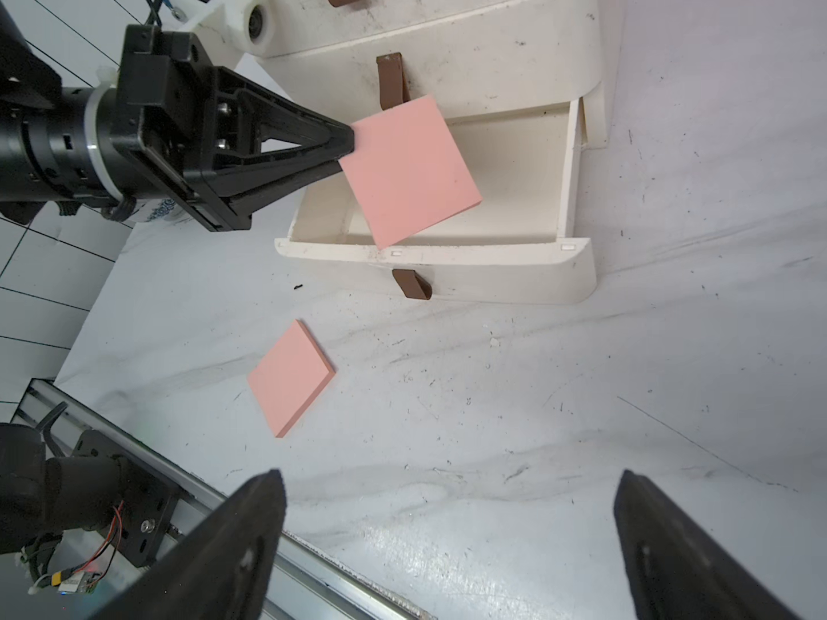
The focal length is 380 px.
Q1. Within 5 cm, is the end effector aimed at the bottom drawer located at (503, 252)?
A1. Yes.

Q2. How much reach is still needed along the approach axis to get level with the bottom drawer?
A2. 16.9 cm.

